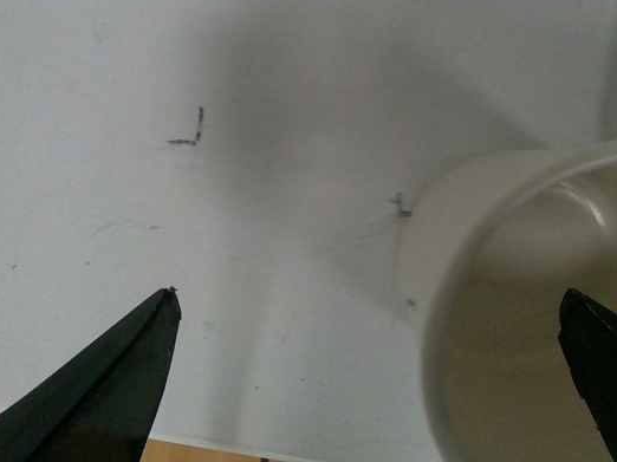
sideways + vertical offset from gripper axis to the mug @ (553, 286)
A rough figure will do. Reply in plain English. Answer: To line the gripper up with the mug @ (553, 286) in its own frame, it should move 8 centimetres to the right and 5 centimetres down.
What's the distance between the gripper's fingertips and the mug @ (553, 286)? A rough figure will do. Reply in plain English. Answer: The fingertips are 11 centimetres from the mug @ (553, 286).
